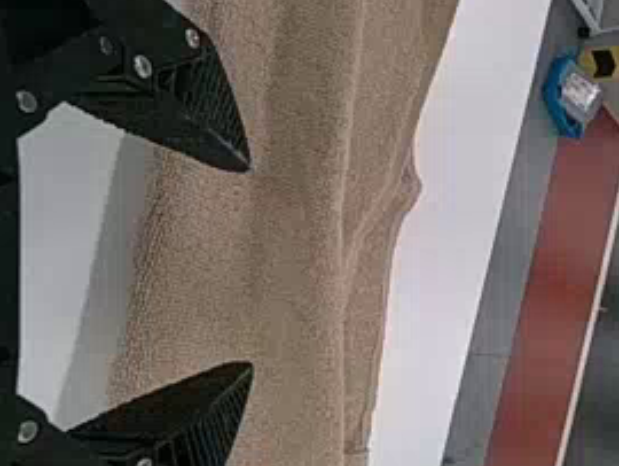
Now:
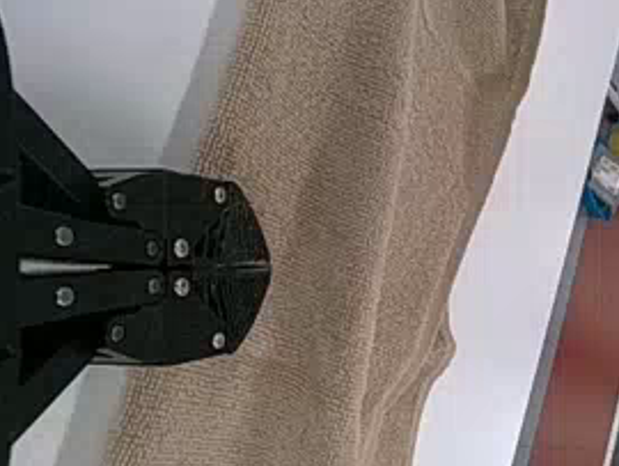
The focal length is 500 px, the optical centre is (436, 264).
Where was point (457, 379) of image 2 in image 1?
[420, 227]
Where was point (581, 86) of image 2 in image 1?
out of view
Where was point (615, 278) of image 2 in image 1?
[586, 198]
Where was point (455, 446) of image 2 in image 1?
[421, 287]
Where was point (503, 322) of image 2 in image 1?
[460, 181]
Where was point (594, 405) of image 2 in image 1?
[567, 319]
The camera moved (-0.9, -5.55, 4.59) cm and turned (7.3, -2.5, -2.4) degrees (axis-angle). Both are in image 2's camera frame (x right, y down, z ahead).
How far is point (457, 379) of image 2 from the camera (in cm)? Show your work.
Same point in image 1: (420, 227)
Lens distortion: small
Corrected for the turn = (420, 227) rotated by (-7.3, 2.5, 2.4) degrees = (442, 291)
Disparity in y = 291 - 379 = -88 px
Pixels from centre = 291 - 264 = 27 px
Depth = (focal length · move down - pixels from centre · move ahead) / disparity = (500 · (-5.55) - 27 · 4.59) / (-88) = (-2775 - 123.93) / (-88) = -2898.93 / (-88) = 32.9 cm
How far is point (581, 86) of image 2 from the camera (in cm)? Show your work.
Same point in image 1: out of view, so can't triangulate
Depth ≈ 40.1 cm
